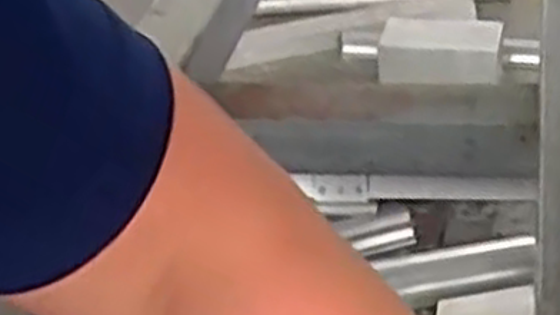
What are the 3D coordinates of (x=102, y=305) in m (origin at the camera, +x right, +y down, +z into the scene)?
(-0.058, 0.048, 0.334)

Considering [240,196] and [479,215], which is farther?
[479,215]

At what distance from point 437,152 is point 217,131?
787 millimetres

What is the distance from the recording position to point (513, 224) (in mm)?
1437

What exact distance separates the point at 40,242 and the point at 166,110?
0.188 ft

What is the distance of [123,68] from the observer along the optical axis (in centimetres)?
32.1

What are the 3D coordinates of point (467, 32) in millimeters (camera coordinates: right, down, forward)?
(319, -212, 1717)

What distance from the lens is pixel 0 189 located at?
0.940ft

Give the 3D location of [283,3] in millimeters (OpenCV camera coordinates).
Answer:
(8, -295, 1971)

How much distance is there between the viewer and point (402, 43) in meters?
1.70

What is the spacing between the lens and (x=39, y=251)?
30.4 centimetres

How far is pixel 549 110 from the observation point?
2.995ft

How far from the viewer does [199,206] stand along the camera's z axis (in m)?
0.33

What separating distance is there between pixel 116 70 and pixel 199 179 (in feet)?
0.14

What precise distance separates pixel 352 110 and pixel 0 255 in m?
0.82

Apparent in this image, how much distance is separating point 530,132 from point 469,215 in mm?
442

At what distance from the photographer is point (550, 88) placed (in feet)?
3.13

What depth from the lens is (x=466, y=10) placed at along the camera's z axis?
1875 millimetres
